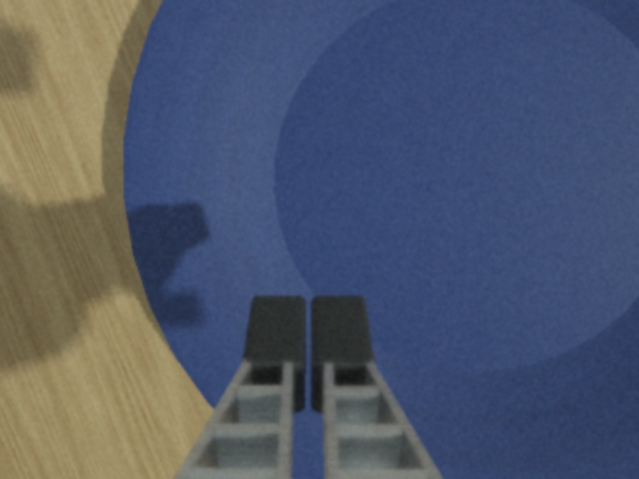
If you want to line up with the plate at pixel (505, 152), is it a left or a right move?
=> right
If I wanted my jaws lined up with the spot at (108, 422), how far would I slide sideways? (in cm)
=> 8.5 cm to the left
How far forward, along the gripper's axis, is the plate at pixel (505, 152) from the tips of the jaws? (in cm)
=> 6.9 cm
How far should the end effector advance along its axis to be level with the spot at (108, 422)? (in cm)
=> 6.2 cm
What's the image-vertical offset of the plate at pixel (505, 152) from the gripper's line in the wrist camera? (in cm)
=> 0.8 cm up
